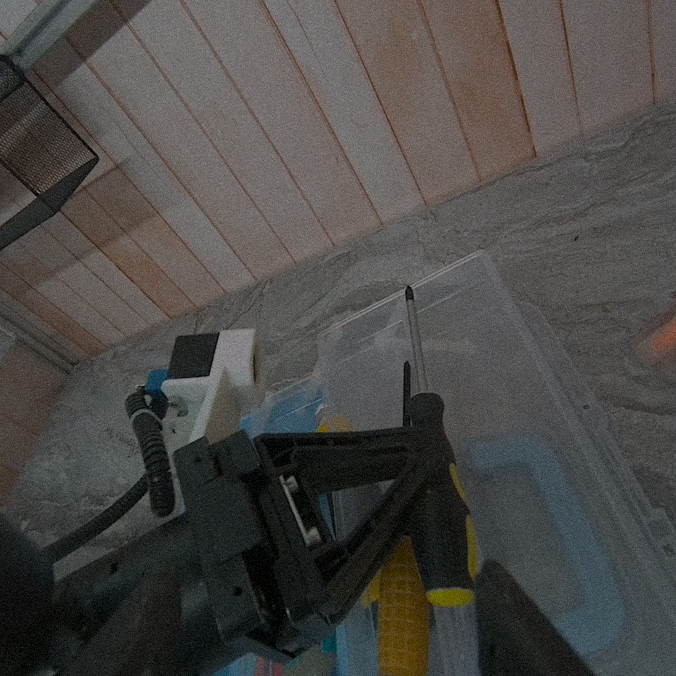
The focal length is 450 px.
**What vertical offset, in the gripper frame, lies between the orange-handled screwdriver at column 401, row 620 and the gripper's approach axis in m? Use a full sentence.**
In the wrist camera image, the vertical offset of the orange-handled screwdriver at column 401, row 620 from the gripper's pointing line is 0.099 metres down.

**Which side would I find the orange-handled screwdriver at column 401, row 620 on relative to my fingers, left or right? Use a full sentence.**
For alignment with the orange-handled screwdriver at column 401, row 620, the direction of travel is right.

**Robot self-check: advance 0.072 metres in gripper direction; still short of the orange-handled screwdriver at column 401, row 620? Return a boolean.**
false

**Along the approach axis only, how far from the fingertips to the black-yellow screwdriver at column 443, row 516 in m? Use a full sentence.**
Along the tool axis, the black-yellow screwdriver at column 443, row 516 sits beyond the tool tip by 0.067 metres.

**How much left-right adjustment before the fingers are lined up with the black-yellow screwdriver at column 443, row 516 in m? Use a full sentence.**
The TCP must translate sideways to align with the black-yellow screwdriver at column 443, row 516, by 0.052 metres right.

